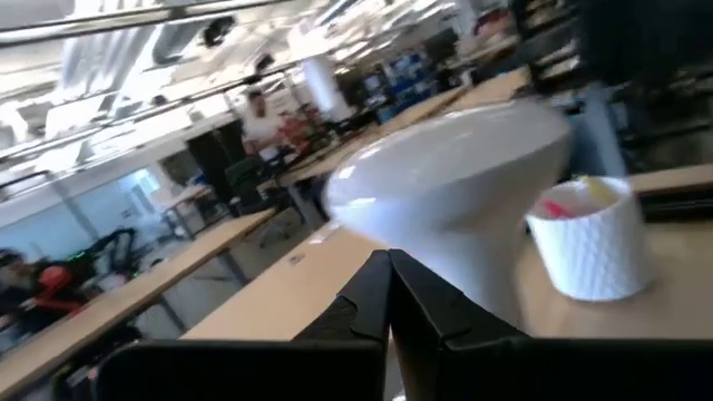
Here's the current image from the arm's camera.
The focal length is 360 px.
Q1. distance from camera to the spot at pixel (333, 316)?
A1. Somewhere near 6.4 cm.

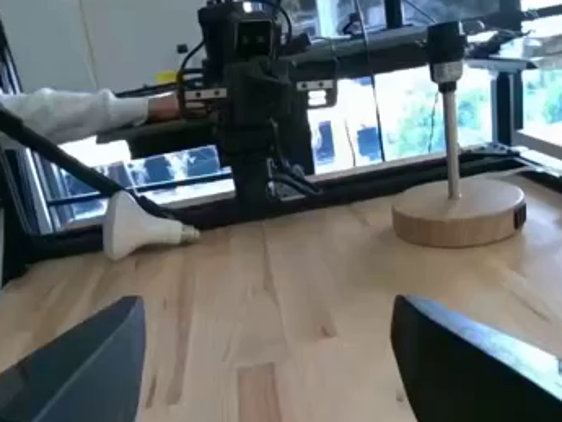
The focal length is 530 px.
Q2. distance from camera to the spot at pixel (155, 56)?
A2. Somewhere near 275.9 cm.

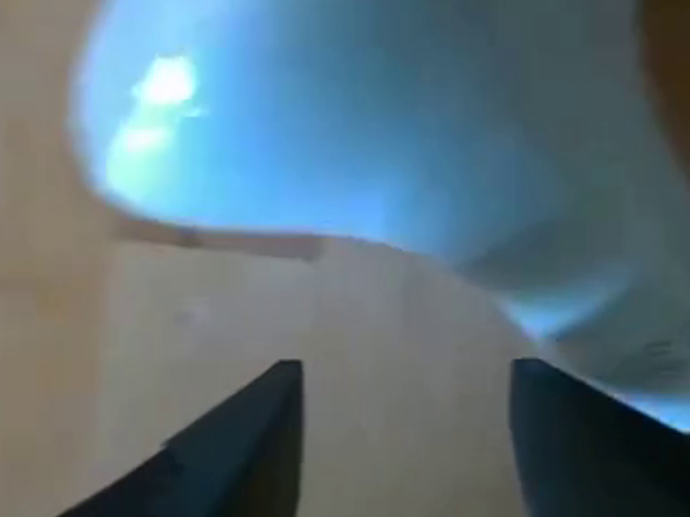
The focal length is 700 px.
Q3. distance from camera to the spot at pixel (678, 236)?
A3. Somewhere near 9.2 cm.

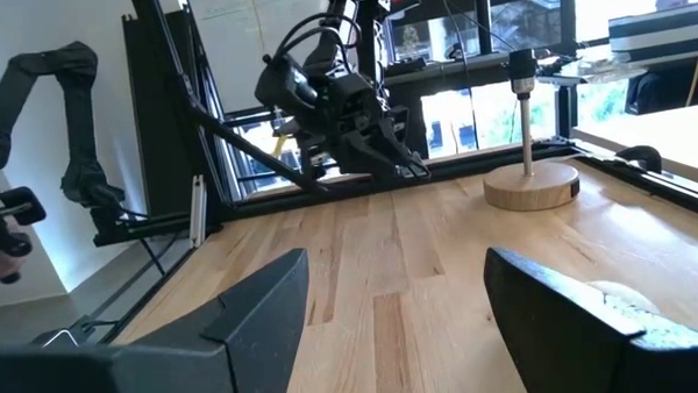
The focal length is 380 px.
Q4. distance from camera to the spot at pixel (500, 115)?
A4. Somewhere near 246.6 cm.

